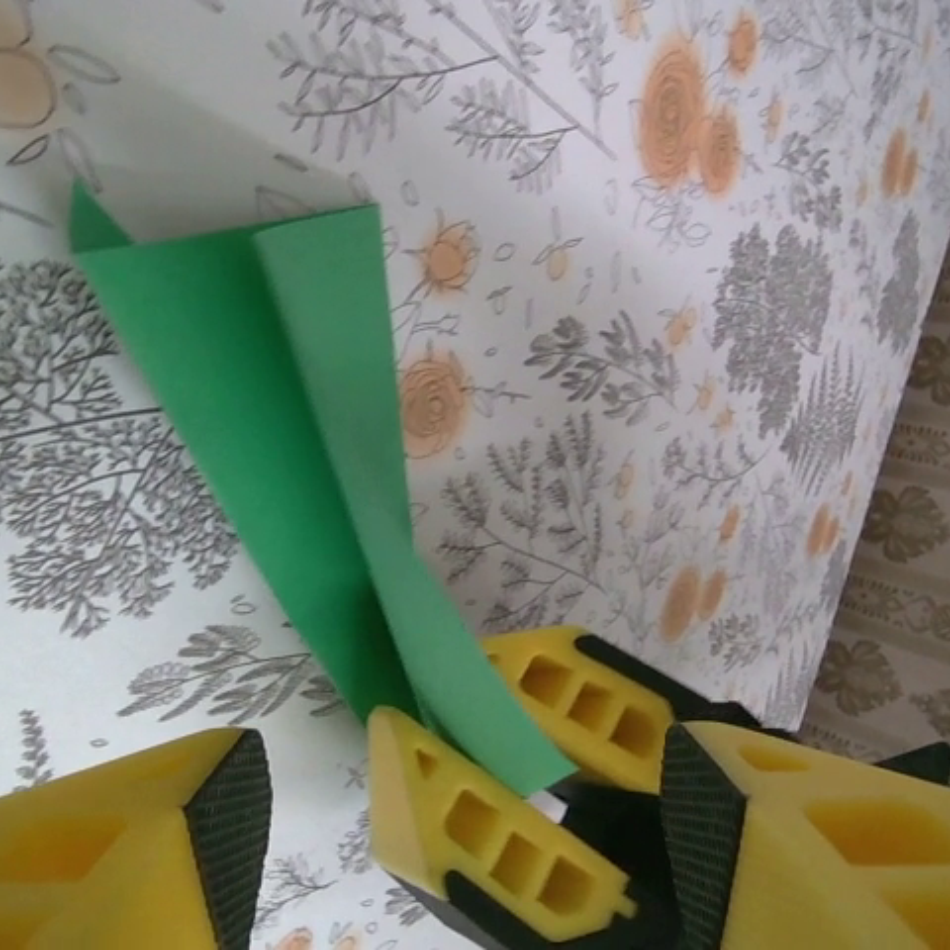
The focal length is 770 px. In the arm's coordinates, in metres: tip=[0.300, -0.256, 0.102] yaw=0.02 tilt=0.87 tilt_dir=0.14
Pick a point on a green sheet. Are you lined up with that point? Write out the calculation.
Green sheet: at (256, 327)
Spot straight below the gripper: (112, 556)
Error right in the image ≈ 0.032 m
Error up in the image ≈ 0.040 m
Image right, in the arm's axes = (cos(yaw), sin(yaw)) = (cos(0.02), sin(0.02)) = (1.000, 0.020)
Image up, in the arm's axes = (-sin(yaw), cos(yaw)) = (-0.020, 1.000)
Move = error right * image right + error up * image up = 0.032 * (1.000, 0.020) + 0.040 * (-0.020, 1.000) = (0.031, 0.041) m
New position = tip + move = (0.300, -0.256) + (0.031, 0.041) = (0.331, -0.215) m
Length of the move = sqrt(0.031^2 + 0.041^2) = 0.051 m
Lined up (within 0.02 m)? 0.051 >= 0.02, so no
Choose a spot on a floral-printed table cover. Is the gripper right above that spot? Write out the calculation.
Floral-printed table cover: at (669, 216)
Spot straight below the gripper: (112, 556)
Error right in the image ≈ 0.213 m
Error up in the image ≈ 0.054 m
Image right, in the arm's axes = (cos(yaw), sin(yaw)) = (cos(0.02), sin(0.02)) = (1.000, 0.020)
Image up, in the arm's axes = (-sin(yaw), cos(yaw)) = (-0.020, 1.000)
Move = error right * image right + error up * image up = 0.213 * (1.000, 0.020) + 0.054 * (-0.020, 1.000) = (0.212, 0.058) m
New position = tip + move = (0.300, -0.256) + (0.212, 0.058) = (0.512, -0.198) m
Length of the move = sqrt(0.212^2 + 0.058^2) = 0.220 m
Lined up (within 0.02 m)? 0.220 >= 0.02, so no
